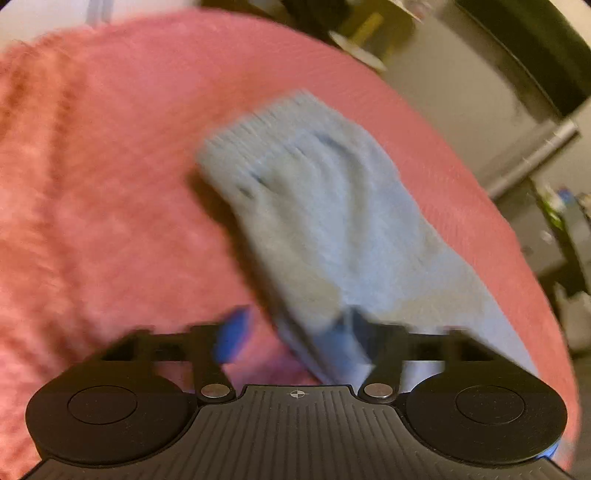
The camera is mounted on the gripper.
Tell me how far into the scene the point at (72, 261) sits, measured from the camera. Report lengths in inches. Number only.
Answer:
5.2
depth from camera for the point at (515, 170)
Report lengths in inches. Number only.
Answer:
44.0
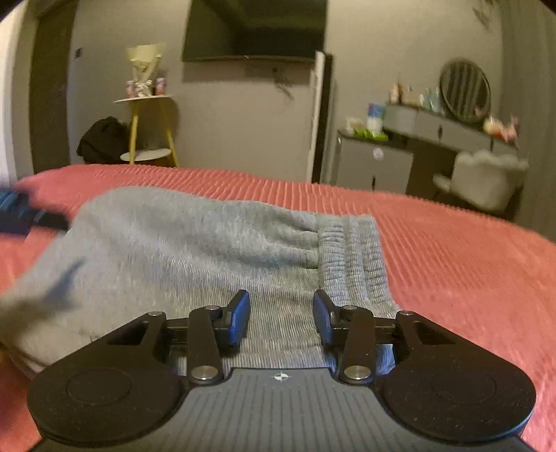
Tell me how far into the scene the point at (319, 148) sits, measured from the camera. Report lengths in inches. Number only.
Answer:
54.3
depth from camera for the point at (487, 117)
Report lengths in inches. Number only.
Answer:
48.6
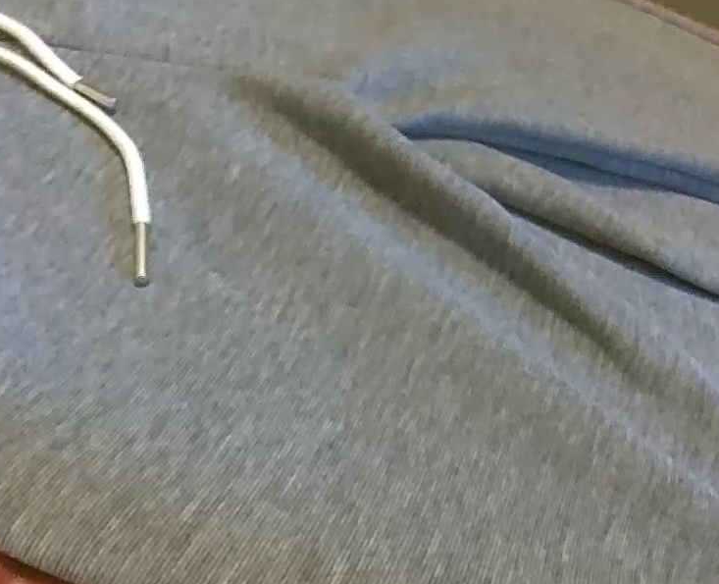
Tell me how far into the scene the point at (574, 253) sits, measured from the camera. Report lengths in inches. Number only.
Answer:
11.5
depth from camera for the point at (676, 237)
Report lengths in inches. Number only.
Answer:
12.6
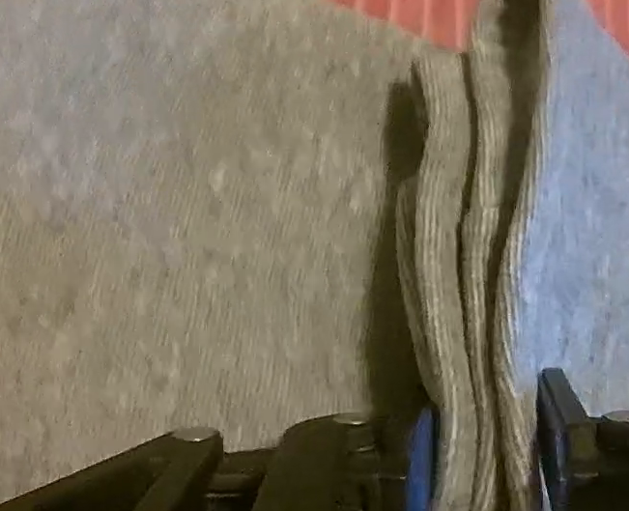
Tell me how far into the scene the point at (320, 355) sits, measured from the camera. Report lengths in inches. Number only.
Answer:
5.7
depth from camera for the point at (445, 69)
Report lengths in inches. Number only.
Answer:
6.7
